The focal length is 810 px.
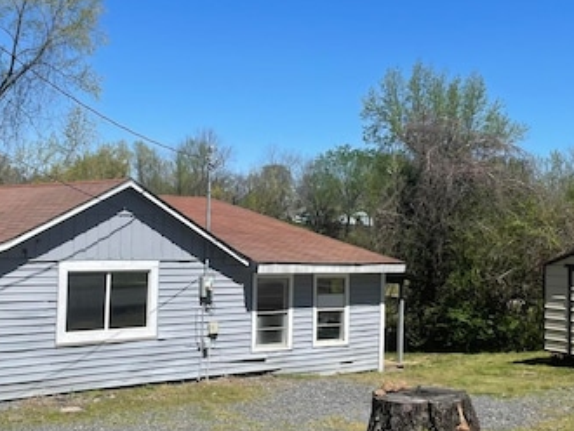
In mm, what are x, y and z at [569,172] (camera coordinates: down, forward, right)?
(-2036, 38733, 13131)

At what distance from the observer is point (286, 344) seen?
622 inches

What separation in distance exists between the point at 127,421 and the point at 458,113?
17.9 m

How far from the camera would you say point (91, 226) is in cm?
1289

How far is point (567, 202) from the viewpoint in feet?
74.0

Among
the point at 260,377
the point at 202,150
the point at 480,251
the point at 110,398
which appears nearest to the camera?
the point at 110,398

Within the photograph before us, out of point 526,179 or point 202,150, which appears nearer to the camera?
point 526,179

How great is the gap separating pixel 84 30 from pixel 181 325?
1554cm

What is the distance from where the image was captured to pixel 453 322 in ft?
75.0

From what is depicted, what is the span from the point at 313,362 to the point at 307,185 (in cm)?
3009

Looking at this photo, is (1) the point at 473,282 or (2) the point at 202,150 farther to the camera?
(2) the point at 202,150

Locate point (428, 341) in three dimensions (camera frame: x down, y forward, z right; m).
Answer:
(3.54, 23.54, 3.98)

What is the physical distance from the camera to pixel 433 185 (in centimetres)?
2285

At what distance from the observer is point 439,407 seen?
7501 millimetres

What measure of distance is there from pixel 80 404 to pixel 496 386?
7014mm

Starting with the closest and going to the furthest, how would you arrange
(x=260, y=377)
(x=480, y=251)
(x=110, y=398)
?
(x=110, y=398), (x=260, y=377), (x=480, y=251)

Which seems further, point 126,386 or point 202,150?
point 202,150

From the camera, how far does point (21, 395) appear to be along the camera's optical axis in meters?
12.1

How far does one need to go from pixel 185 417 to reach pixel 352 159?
2996 centimetres

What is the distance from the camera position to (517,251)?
21.9 m

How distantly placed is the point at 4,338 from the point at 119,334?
6.59 feet

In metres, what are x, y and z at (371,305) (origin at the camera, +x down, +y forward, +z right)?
(1.87, 17.41, 1.76)

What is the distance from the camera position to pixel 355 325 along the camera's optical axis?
17.1 m
